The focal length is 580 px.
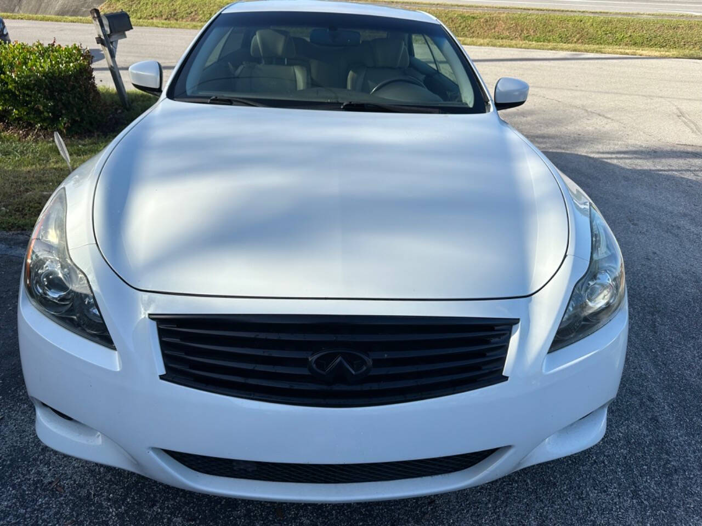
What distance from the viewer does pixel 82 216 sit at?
6.18 ft

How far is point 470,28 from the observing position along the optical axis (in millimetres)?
16359

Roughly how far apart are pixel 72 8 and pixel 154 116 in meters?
22.1

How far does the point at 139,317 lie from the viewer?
5.19 feet

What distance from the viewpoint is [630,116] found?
7758 mm

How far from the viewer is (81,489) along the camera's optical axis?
6.53 feet

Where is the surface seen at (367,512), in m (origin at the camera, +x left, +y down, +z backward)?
(-0.06, 0.83, -1.94)

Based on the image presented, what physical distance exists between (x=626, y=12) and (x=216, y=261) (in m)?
22.0

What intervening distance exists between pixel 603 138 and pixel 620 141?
18 cm

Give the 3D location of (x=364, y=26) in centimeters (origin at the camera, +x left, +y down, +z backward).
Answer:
(-8, -134, -330)

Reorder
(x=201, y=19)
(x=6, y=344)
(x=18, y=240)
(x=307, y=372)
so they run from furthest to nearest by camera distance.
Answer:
(x=201, y=19), (x=18, y=240), (x=6, y=344), (x=307, y=372)

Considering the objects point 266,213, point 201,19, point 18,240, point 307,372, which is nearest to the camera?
point 307,372

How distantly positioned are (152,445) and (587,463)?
1566 millimetres

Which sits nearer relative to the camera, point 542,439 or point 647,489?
point 542,439

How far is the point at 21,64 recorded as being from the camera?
17.9 ft

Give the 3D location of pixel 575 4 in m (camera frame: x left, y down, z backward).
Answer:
(-8.40, -9.69, -21.91)

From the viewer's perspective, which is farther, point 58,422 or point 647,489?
point 647,489

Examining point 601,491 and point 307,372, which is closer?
point 307,372

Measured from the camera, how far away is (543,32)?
1602cm

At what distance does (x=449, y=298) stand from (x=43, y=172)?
4.19m

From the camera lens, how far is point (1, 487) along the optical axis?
197cm

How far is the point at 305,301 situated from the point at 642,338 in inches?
84.9

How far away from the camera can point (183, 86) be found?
2.89m
